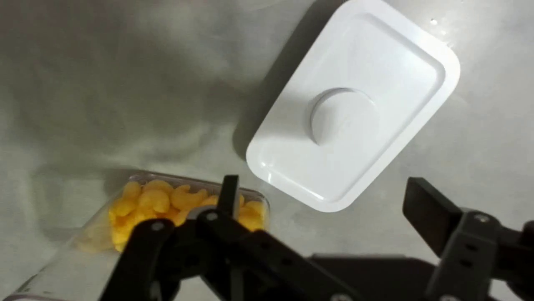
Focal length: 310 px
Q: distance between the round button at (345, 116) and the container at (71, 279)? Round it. Approximately 23cm
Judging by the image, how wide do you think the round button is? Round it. Approximately 5cm
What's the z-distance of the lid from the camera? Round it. Approximately 23cm
